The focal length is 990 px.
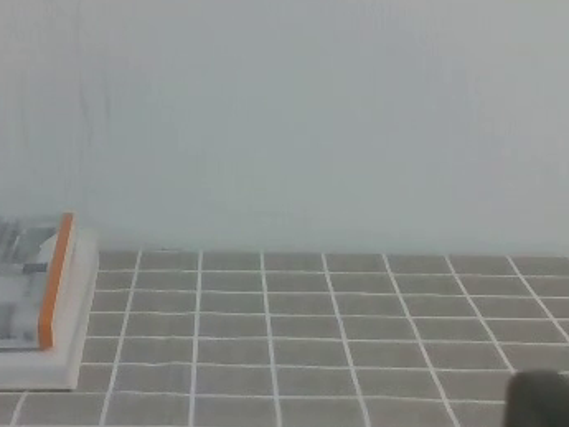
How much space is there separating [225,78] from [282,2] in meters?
0.07

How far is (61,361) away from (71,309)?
0.224ft

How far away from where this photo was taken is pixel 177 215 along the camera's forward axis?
773mm

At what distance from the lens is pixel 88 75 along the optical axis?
2.389ft

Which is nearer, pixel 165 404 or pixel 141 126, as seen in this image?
pixel 165 404

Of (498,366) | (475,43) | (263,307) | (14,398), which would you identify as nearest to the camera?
(14,398)

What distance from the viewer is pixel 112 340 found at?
627 mm

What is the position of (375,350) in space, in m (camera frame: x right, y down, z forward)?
(0.057, 0.086, 0.631)

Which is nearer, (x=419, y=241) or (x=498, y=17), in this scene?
(x=498, y=17)

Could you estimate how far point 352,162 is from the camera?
2.512 ft

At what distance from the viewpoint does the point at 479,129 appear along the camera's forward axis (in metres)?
0.76

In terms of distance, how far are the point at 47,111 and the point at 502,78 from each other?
1.099ft

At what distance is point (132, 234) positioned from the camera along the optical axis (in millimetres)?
777

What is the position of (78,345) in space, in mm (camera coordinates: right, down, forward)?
(-127, 81, 603)

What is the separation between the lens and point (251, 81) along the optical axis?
29.02 inches

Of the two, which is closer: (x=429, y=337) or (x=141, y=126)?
(x=429, y=337)

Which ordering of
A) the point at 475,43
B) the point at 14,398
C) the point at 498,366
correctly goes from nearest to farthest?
1. the point at 14,398
2. the point at 498,366
3. the point at 475,43

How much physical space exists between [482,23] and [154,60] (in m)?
0.23

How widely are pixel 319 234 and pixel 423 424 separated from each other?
0.866ft

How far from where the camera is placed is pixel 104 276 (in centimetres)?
72.8

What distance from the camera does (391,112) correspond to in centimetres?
75.3

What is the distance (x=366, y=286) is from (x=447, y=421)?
189 millimetres

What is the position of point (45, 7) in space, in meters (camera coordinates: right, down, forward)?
(-0.170, -0.147, 0.708)
